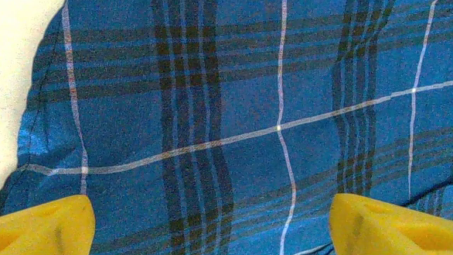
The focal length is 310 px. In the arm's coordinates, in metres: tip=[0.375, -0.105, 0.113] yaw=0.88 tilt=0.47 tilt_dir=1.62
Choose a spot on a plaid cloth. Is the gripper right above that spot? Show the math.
Plaid cloth: at (222, 87)
Going straight down, the gripper lands at: (160, 142)
Offset right in the picture ≈ 0.040 m
Offset up in the picture ≈ 0.028 m
Picture right, in the arm's axes = (cos(yaw), sin(yaw)) = (cos(0.88), sin(0.88)) = (0.637, 0.771)
Picture up, in the arm's axes = (-sin(yaw), cos(yaw)) = (-0.771, 0.637)
Move = offset right × picture right + offset up × picture up = 0.040 × (0.637, 0.771) + 0.028 × (-0.771, 0.637) = (0.004, 0.049) m
New position = tip + move = (0.375, -0.105) + (0.004, 0.049) = (0.379, -0.056) m
Distance to move = √(0.004² + 0.049²) = 0.049 m
Lined up (within 0.02 m)? 0.049 ≥ 0.02, so no
